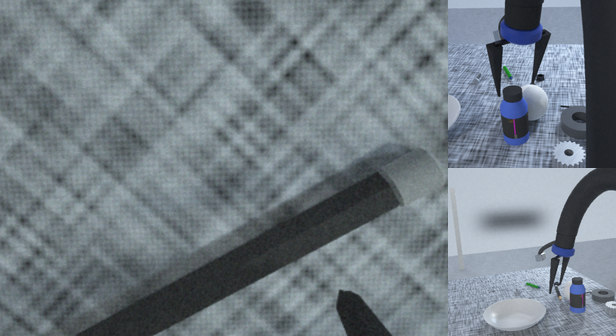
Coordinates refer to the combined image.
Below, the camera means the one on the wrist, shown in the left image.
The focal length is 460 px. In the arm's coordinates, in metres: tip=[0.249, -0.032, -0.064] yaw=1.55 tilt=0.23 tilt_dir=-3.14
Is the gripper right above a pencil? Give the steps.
Pencil: at (249, 264)
Going straight down, the gripper lands at: (154, 257)
Gap right in the image ≈ 0.024 m
Gap up in the image ≈ 0.002 m
Image right, in the arm's axes = (cos(yaw), sin(yaw)) = (cos(1.55), sin(1.55)) = (0.021, 1.000)
Image up, in the arm's axes = (-sin(yaw), cos(yaw)) = (-1.000, 0.021)
Move = gap right × image right + gap up × image up = 0.024 × (0.021, 1.000) + 0.002 × (-1.000, 0.021) = (-0.001, 0.024) m
Target = tip + move = (0.249, -0.032) + (-0.001, 0.024) = (0.248, -0.008) m
Distance to move = √((-0.001)² + 0.024²) = 0.024 m
Lined up (within 0.02 m)? 0.024 ≥ 0.02, so no
